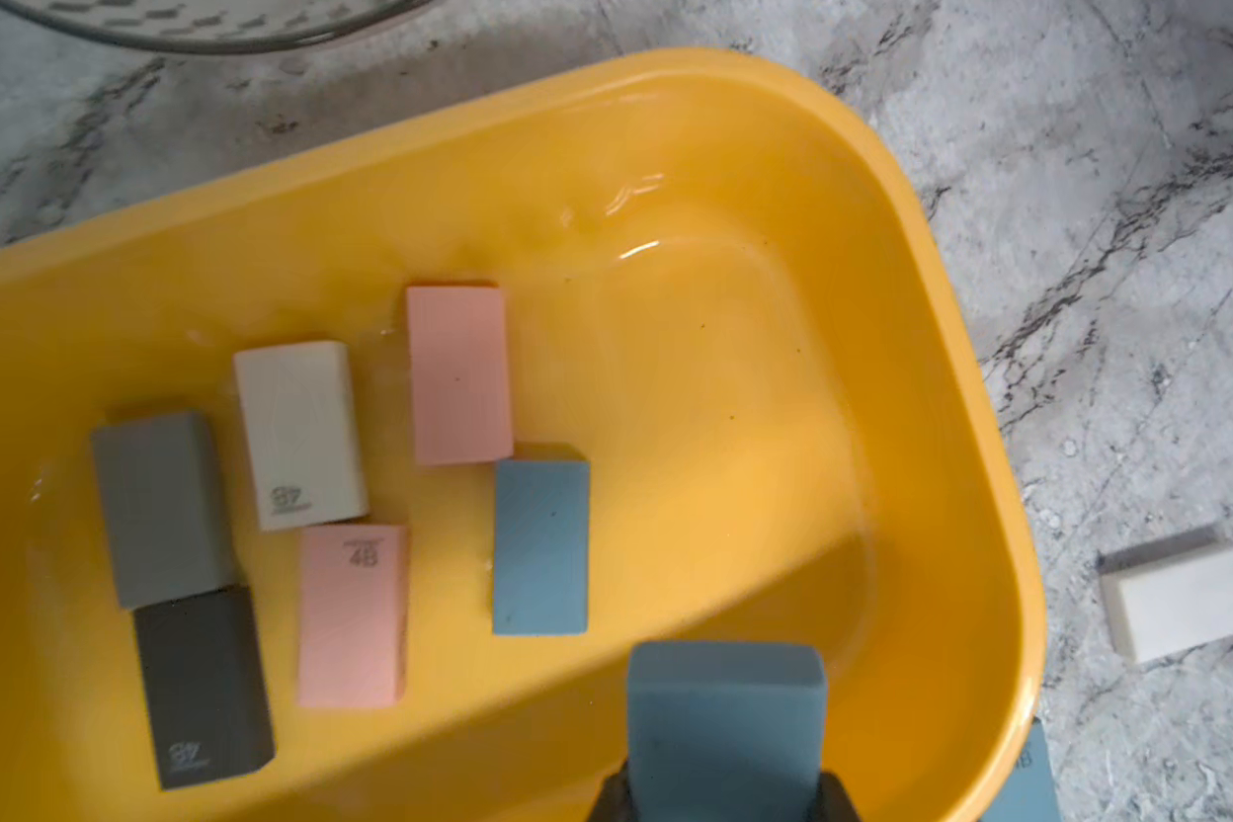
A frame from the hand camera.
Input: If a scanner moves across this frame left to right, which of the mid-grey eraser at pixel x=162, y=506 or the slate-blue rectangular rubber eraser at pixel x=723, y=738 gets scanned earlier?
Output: the mid-grey eraser
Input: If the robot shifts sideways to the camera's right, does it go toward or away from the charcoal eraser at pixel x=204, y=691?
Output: away from
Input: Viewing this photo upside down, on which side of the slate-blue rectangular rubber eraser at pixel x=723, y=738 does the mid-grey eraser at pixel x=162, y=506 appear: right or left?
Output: right
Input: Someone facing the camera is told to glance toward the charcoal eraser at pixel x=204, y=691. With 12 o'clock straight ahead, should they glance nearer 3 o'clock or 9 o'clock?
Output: 3 o'clock
